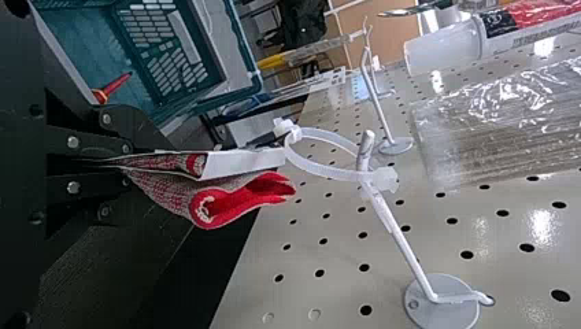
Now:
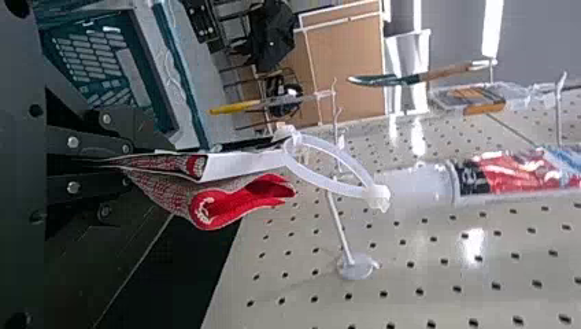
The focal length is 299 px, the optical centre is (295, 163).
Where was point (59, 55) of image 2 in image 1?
[123, 26]
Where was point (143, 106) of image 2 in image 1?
[193, 63]
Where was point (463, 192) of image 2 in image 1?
[491, 32]
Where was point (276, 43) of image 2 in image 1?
[307, 29]
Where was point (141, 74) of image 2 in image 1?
[190, 33]
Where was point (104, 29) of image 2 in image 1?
out of view
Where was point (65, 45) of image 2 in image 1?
[126, 16]
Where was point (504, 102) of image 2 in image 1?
out of view
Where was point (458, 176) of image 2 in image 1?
[485, 18]
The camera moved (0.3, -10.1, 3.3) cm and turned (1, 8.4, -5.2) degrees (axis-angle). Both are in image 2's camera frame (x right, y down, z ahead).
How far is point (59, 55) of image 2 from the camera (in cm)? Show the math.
In image 1: (123, 26)
Lens distortion: small
With the camera's turn undone = (123, 26) rotated by (-1, -8.4, 5.2) degrees = (76, 0)
Shift in y = 0 − 55 = -55 px
Pixels from centre = 0 − 163 = -163 px
Depth = (focal length × move down − pixels from centre × move ahead) / shift = (299 × (-10.1) − (-163) × 3.3) / (-55) = (-3019.9 − (-537.9)) / (-55) = -2482 / (-55) = 45.1 cm
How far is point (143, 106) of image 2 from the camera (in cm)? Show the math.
In image 1: (193, 63)
Lens distortion: small
With the camera's turn undone = (193, 63) rotated by (-1, -8.4, 5.2) degrees = (152, 51)
Shift in y = 51 − 106 = -55 px
Pixels from centre = 51 − 163 = -112 px
Depth = (focal length × move down − pixels from centre × move ahead) / shift = (299 × (-10.1) − (-112) × 3.3) / (-55) = (-3019.9 − (-369.6)) / (-55) = -2650.3 / (-55) = 48.2 cm
